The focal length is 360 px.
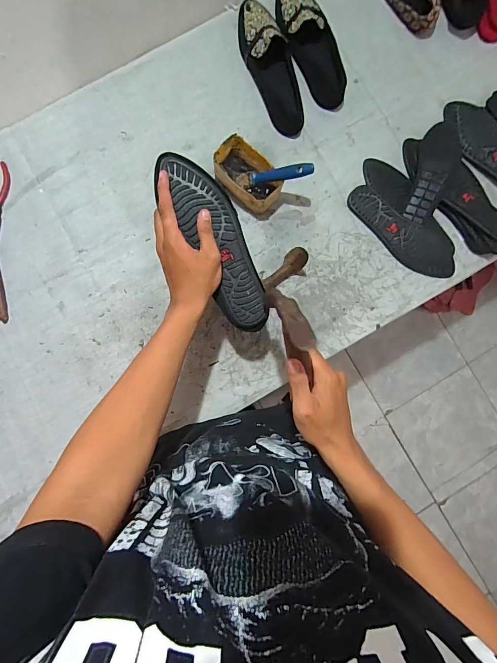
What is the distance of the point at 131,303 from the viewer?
66.2cm

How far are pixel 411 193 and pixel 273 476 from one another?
0.60 metres

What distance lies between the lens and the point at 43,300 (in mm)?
654

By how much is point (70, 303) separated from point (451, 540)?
1.66 m

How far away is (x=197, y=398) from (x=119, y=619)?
44.8 centimetres

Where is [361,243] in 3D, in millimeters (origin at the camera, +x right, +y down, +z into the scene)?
(219, -170, 689)

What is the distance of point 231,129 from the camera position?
68.3cm

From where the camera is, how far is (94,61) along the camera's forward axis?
637 mm

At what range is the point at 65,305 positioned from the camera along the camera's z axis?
658 mm

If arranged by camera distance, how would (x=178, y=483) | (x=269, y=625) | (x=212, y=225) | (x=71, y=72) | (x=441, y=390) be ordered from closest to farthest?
(x=269, y=625) < (x=178, y=483) < (x=212, y=225) < (x=71, y=72) < (x=441, y=390)

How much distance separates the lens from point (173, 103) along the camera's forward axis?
2.219ft

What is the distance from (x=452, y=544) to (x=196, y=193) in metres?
1.70

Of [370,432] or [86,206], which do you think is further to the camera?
[370,432]

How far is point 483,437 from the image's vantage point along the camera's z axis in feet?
4.88

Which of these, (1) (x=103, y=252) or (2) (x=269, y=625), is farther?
(1) (x=103, y=252)

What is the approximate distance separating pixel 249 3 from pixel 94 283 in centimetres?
60.5

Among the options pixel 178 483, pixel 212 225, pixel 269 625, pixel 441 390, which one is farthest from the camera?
pixel 441 390

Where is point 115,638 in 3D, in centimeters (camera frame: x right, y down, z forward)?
(-7.3, 16.8, 19.6)

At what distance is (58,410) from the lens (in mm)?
648

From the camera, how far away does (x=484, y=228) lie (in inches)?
25.77

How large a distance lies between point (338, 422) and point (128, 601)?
0.27m

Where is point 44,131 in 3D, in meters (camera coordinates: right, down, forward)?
(-0.391, -0.383, 0.670)

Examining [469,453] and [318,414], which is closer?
[318,414]
